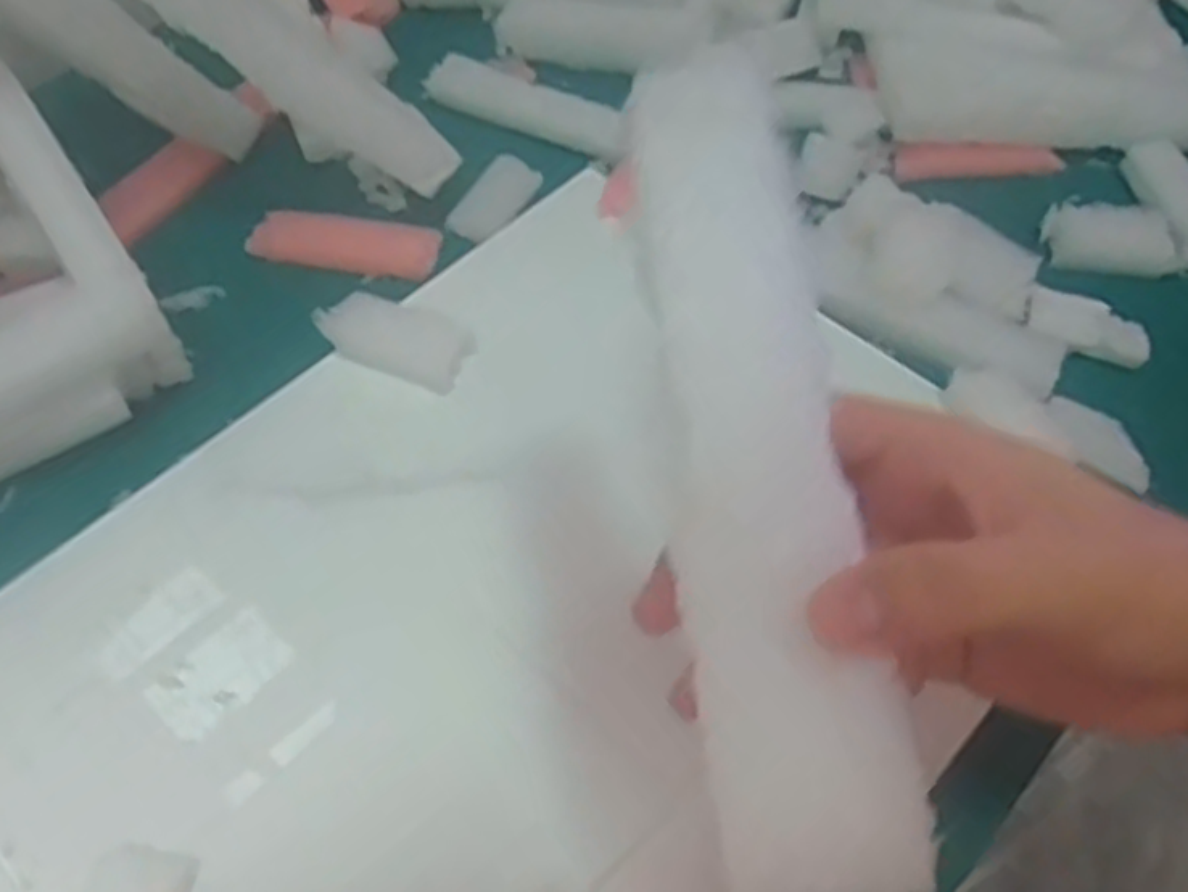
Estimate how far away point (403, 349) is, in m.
0.447
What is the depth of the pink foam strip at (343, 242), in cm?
51.1
